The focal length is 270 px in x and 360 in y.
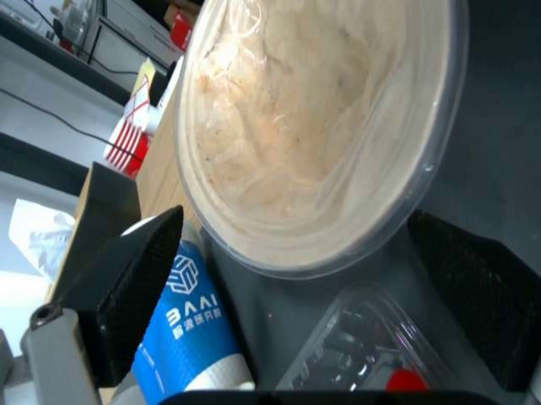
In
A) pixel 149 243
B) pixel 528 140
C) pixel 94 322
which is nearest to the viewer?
pixel 94 322

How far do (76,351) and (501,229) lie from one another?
154 millimetres

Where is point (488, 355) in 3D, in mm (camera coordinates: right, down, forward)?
(63, 33, 79)

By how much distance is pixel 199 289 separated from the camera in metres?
0.196

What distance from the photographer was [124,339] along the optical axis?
7.8cm

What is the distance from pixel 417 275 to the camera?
0.135m

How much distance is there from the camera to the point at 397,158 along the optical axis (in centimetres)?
10.2

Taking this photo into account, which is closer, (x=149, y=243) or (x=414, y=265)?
(x=149, y=243)

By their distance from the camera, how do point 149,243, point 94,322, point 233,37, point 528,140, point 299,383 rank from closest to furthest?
point 94,322
point 149,243
point 528,140
point 299,383
point 233,37

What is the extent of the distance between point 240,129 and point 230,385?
0.130m

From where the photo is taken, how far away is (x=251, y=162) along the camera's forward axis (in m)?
0.189

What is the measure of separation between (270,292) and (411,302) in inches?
3.98

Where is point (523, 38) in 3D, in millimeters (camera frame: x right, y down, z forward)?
(117, -57, 125)

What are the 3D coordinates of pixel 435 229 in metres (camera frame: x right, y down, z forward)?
(0.061, 0.007, 0.101)

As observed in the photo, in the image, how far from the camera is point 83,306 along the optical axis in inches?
2.73

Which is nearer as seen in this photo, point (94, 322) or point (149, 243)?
point (94, 322)

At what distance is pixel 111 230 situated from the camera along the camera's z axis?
40.4cm

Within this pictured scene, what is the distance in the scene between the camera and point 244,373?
17.7cm

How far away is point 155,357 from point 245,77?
0.536ft

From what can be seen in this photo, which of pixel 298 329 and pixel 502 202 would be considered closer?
pixel 502 202

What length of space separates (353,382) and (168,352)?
11.4 cm

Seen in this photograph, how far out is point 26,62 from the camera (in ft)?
2.566

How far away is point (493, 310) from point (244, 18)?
202 mm
